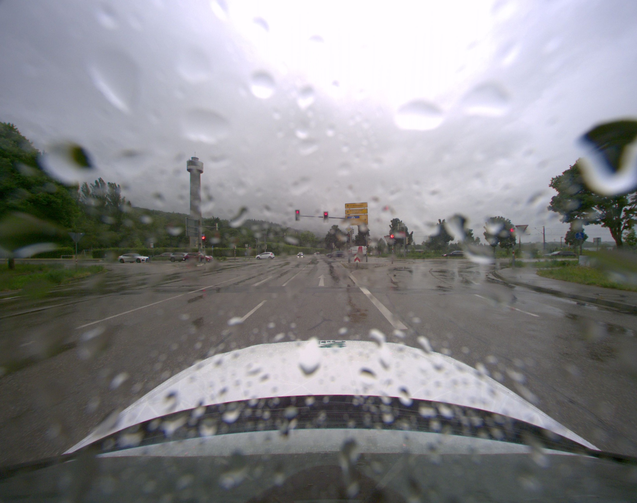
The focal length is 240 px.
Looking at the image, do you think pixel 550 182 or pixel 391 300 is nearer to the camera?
pixel 391 300

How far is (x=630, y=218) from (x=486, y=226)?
39.6 metres

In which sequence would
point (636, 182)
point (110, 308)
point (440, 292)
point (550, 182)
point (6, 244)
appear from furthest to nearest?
point (6, 244) → point (550, 182) → point (636, 182) → point (440, 292) → point (110, 308)

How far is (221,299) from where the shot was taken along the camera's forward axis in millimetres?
7577

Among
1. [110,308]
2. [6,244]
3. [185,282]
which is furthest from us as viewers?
[6,244]

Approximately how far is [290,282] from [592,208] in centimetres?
2778

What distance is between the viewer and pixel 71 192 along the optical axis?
2240cm

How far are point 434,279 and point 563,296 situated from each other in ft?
16.0

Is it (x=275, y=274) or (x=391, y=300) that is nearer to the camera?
(x=391, y=300)

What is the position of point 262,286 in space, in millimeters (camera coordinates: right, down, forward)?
(-2511, 1486, 9901)

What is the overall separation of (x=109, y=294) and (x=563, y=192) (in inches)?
1180

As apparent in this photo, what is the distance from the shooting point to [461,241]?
6932 cm

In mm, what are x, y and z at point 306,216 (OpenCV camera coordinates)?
(-1914, -3981, 28249)

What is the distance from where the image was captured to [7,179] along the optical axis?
57.2 feet

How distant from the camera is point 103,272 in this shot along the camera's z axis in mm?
20310

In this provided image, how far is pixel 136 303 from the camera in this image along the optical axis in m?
7.13

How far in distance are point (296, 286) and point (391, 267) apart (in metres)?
13.7

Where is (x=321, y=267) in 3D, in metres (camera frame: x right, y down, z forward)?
(-0.13, 1.48, 20.92)

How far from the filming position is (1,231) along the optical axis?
1874cm

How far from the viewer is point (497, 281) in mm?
12739

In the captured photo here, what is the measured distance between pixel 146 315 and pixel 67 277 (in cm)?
1404

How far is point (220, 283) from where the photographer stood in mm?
11359

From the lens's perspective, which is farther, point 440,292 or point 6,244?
point 6,244
